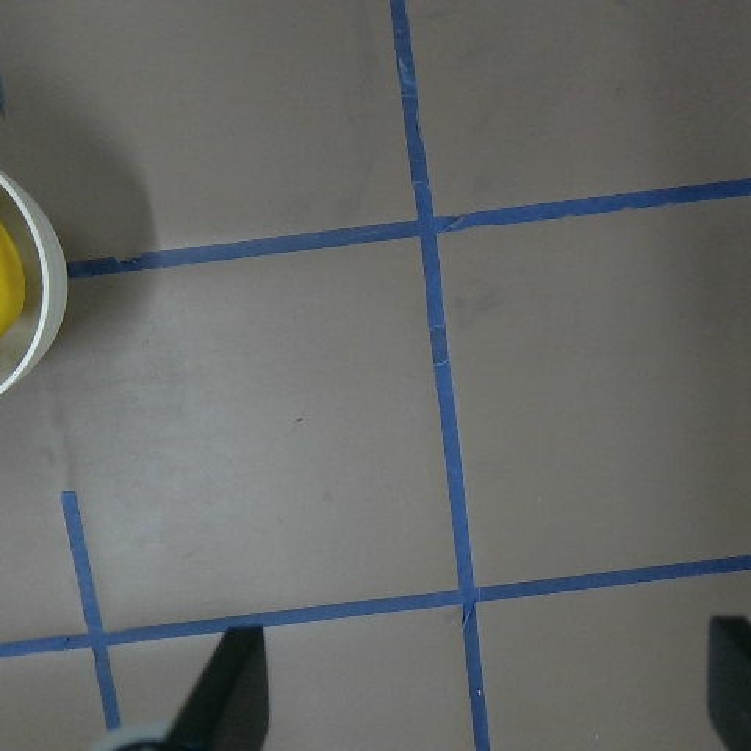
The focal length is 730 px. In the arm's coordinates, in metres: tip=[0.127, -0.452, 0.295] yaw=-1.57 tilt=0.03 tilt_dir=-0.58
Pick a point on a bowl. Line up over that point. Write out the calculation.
Bowl: pixel (43, 330)
Spot straight below the gripper: (444, 431)
Gap right in the picture ≈ -0.211 m
Gap up in the picture ≈ 0.069 m
Picture right, in the arm's axes = (cos(yaw), sin(yaw)) = (cos(-1.57), sin(-1.57)) = (0.001, -1.000)
Picture up, in the arm's axes = (-sin(yaw), cos(yaw)) = (1.000, 0.001)
Move = gap right × picture right + gap up × picture up = -0.211 × (0.001, -1.000) + 0.069 × (1.000, 0.001) = (0.069, 0.211) m
Target = tip + move = (0.127, -0.452) + (0.069, 0.211) = (0.196, -0.241) m
Distance to move = √(0.069² + 0.211²) = 0.222 m
Lined up already (within 0.02 m)? 0.222 ≥ 0.02, so no
